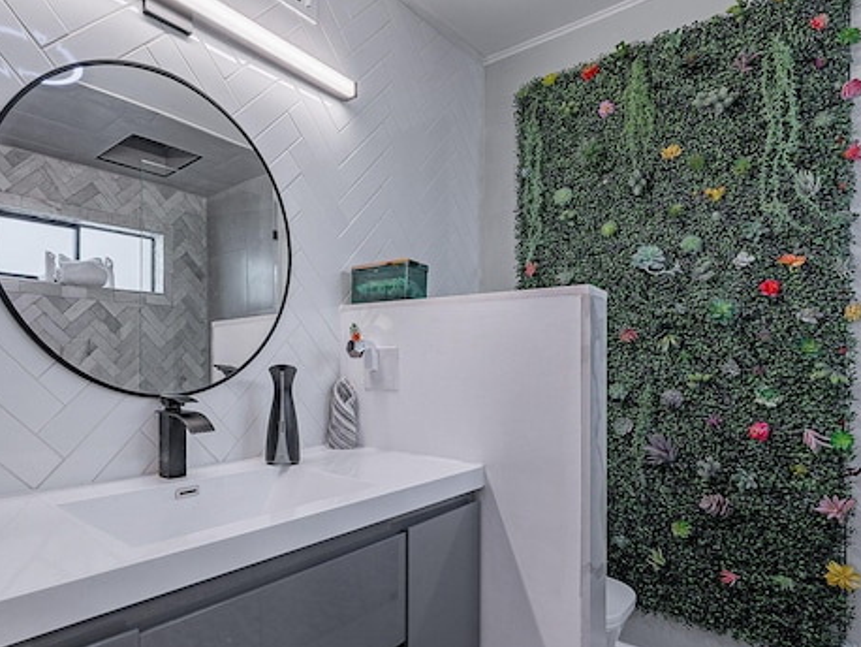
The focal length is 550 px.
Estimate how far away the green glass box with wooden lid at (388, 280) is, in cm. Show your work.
Edge pixels: (349, 284), (428, 277)
True span ≈ 26.0 cm
Apparent span = √((428 − 349)² + (284 − 277)²) = 79 px
Distance from the camera = focal length × true span / apparent span = 550 × 26.0 / 79 = 181.0 cm
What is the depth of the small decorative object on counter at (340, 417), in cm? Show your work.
Edge pixels: (342, 377), (342, 449)
True span ≈ 23.4 cm
Apparent span = 449 − 377 = 72 px
Distance from the camera = focal length × true span / apparent span = 550 × 23.4 / 72 = 178.8 cm
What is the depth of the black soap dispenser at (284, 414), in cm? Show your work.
Edge pixels: (282, 364), (282, 465)
True span ≈ 28.1 cm
Apparent span = 465 − 364 = 101 px
Distance from the camera = focal length × true span / apparent span = 550 × 28.1 / 101 = 153.0 cm
